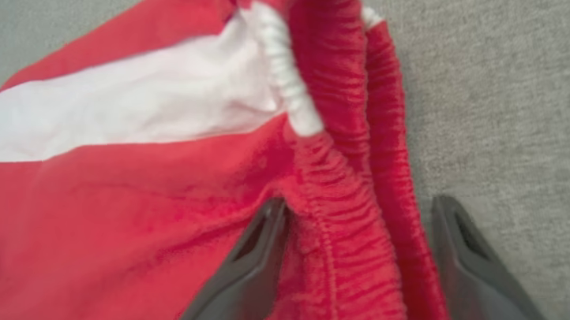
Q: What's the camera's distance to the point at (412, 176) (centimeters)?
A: 9.9 cm
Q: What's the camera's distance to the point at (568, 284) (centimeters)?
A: 7.4 cm
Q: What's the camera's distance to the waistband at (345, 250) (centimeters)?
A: 9.3 cm
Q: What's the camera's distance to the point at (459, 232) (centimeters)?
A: 8.2 cm
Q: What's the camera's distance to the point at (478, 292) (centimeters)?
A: 7.0 cm
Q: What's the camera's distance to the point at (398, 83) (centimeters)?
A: 10.2 cm
